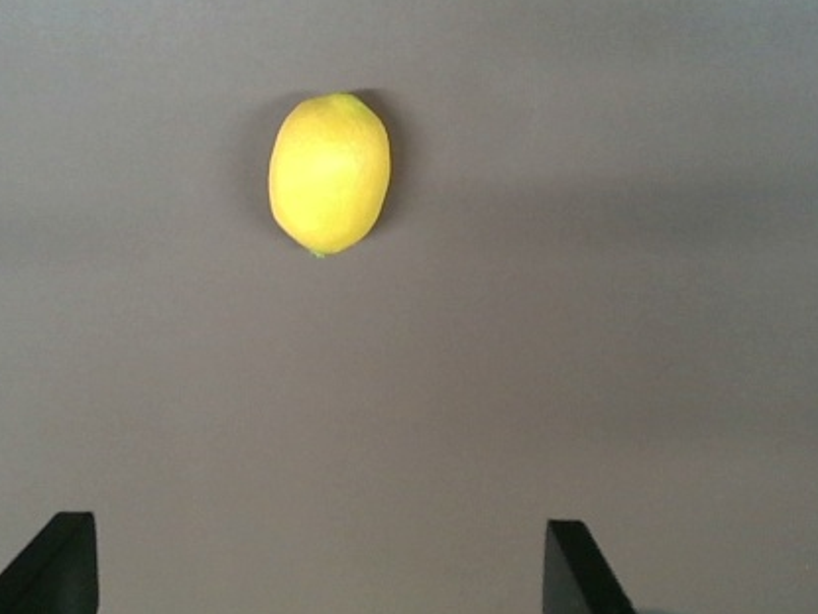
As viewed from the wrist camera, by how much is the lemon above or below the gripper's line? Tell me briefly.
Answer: Around 10.0 centimeters up, I think.
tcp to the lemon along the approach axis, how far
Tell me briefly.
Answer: Still 22.0 centimeters.
